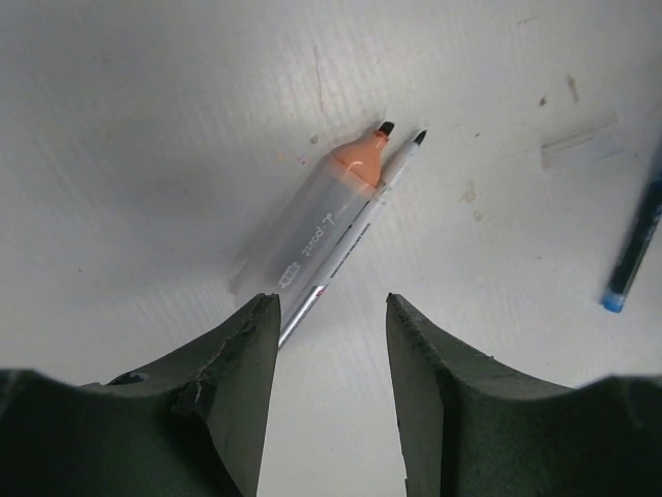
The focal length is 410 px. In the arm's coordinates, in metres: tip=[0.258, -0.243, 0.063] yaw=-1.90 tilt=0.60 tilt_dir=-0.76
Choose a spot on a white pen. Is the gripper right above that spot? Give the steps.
White pen: pixel (394, 171)
Spot straight below the gripper: (306, 260)
Gap right in the picture ~ 0.041 m
Gap up in the picture ~ 0.040 m
Picture right, in the arm's axes = (cos(yaw), sin(yaw)) = (cos(-1.90), sin(-1.90)) = (-0.323, -0.946)
Picture up, in the arm's axes = (-sin(yaw), cos(yaw)) = (0.946, -0.323)
Move = gap right * picture right + gap up * picture up = 0.041 * (-0.323, -0.946) + 0.040 * (0.946, -0.323) = (0.025, -0.052) m
Target = tip + move = (0.258, -0.243) + (0.025, -0.052) = (0.283, -0.295) m
Length of the move = sqrt(0.025**2 + (-0.052)**2) = 0.058 m
Lined up (within 0.02 m)? 0.058 >= 0.02, so no
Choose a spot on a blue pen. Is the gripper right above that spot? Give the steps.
Blue pen: pixel (644, 225)
Spot straight below the gripper: (306, 260)
Gap right in the picture ~ 0.191 m
Gap up in the picture ~ 0.006 m
Picture right, in the arm's axes = (cos(yaw), sin(yaw)) = (cos(-1.90), sin(-1.90)) = (-0.323, -0.946)
Picture up, in the arm's axes = (-sin(yaw), cos(yaw)) = (0.946, -0.323)
Move = gap right * picture right + gap up * picture up = 0.191 * (-0.323, -0.946) + 0.006 * (0.946, -0.323) = (-0.056, -0.183) m
Target = tip + move = (0.258, -0.243) + (-0.056, -0.183) = (0.202, -0.426) m
Length of the move = sqrt((-0.056)**2 + (-0.183)**2) = 0.191 m
Lined up (within 0.02 m)? 0.191 >= 0.02, so no
